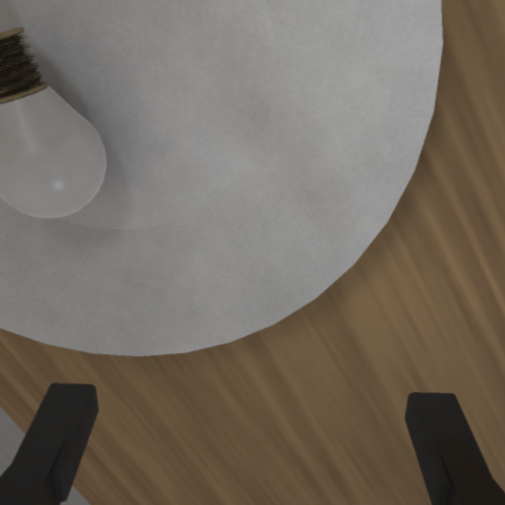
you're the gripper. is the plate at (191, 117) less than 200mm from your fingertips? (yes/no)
yes
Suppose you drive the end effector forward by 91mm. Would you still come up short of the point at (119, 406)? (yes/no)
no
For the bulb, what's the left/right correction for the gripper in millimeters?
left 49mm
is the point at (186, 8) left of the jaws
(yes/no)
yes
